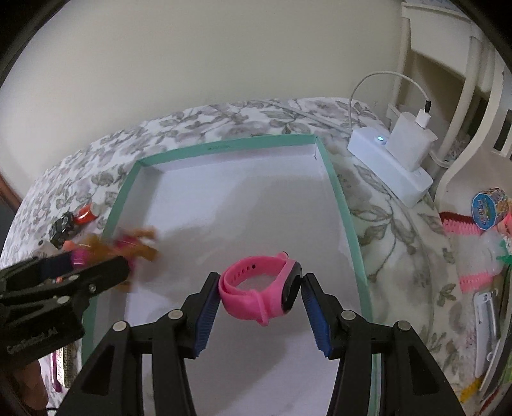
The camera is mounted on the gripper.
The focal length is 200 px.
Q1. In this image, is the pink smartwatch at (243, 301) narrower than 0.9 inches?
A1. no

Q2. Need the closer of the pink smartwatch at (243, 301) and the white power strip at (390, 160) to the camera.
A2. pink smartwatch

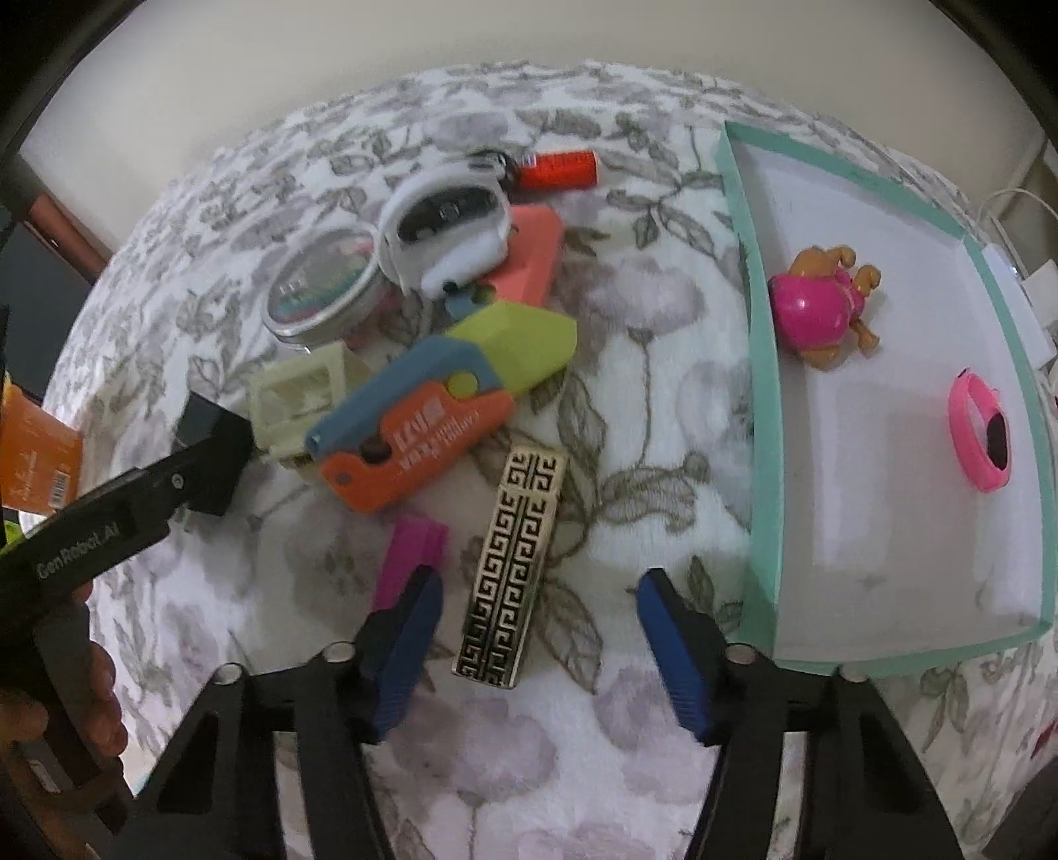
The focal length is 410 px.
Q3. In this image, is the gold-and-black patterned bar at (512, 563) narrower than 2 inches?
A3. yes

